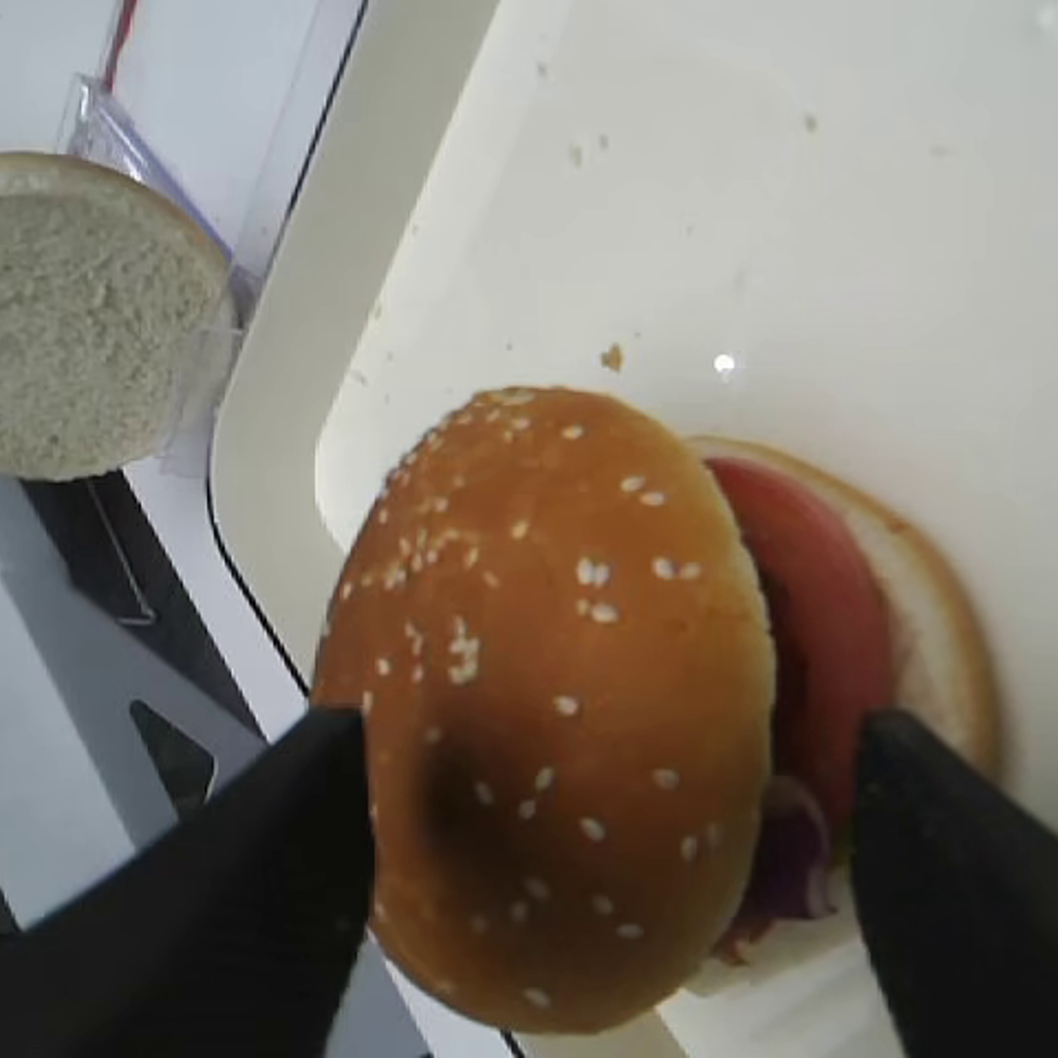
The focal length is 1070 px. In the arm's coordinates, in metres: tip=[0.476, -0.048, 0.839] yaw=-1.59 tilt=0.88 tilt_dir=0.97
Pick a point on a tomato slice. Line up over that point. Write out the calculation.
Tomato slice: pixel (807, 598)
Where the gripper would land: (612, 793)
Gap right in the image ≈ -0.001 m
Gap up in the image ≈ 0.021 m
Image right, in the arm's axes = (cos(yaw), sin(yaw)) = (cos(-1.59), sin(-1.59)) = (-0.019, -1.000)
Image up, in the arm's axes = (-sin(yaw), cos(yaw)) = (1.000, -0.019)
Move = gap right × image right + gap up × image up = -0.001 × (-0.019, -1.000) + 0.021 × (1.000, -0.019) = (0.021, 0.001) m
Goal = tip + move = (0.476, -0.048) + (0.021, 0.001) = (0.497, -0.047) m
Distance to move = √(0.021² + 0.001²) = 0.021 m
Lined up already (within 0.02 m)? 0.021 ≥ 0.02, so no
